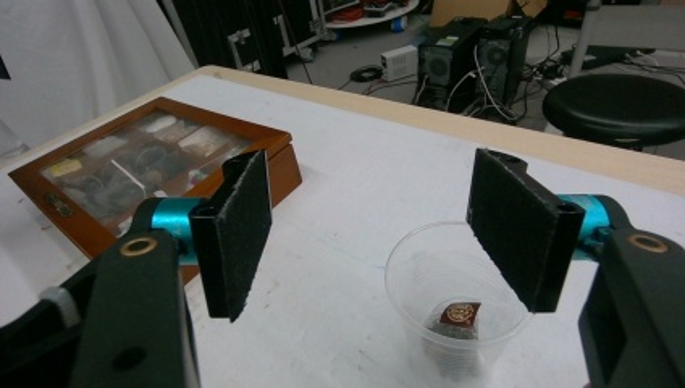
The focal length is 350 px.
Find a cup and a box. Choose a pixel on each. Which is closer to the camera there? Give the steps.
Cup: pixel (446, 283), depth ≈ 21.7 cm
Box: pixel (155, 152), depth ≈ 39.0 cm
Compare the depths: 21.7 < 39.0
Closer: cup
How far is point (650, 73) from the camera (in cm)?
169.1
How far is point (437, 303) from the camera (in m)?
0.227
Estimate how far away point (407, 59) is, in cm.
207.1
